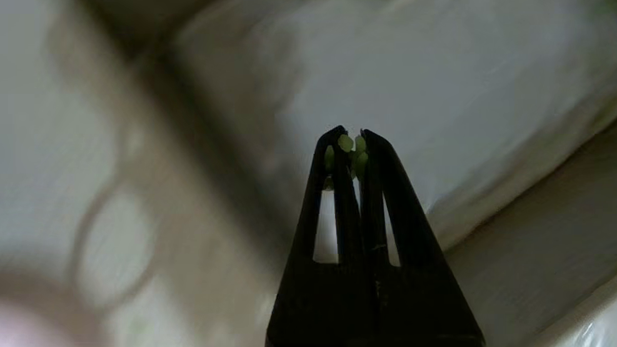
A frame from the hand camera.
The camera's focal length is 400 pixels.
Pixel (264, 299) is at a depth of 26 cm.
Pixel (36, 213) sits 26 cm from the camera.
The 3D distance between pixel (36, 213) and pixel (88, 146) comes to 5 cm.
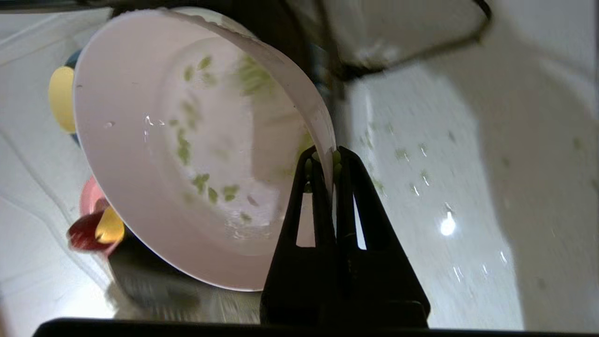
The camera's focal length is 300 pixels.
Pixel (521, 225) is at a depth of 36 cm.
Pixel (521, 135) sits 34 cm from the camera.
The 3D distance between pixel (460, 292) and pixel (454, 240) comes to 7 cm.
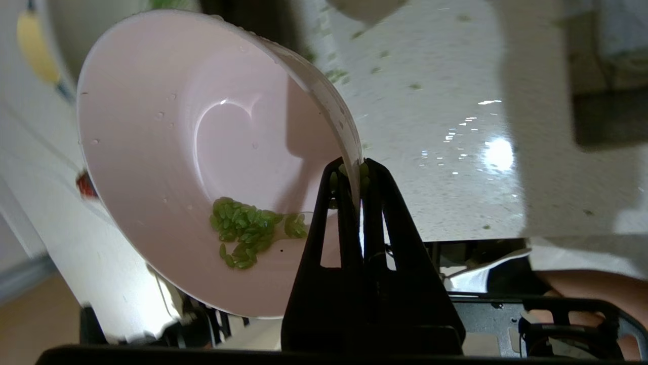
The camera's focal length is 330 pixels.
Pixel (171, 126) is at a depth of 17 cm.
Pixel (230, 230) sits 18 cm from the camera.
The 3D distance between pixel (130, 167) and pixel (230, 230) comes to 6 cm.
